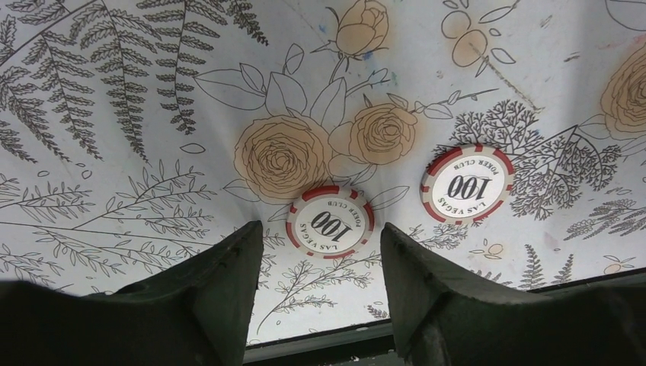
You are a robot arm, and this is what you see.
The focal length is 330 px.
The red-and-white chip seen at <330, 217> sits 0.7 cm from the gripper's fingertips.
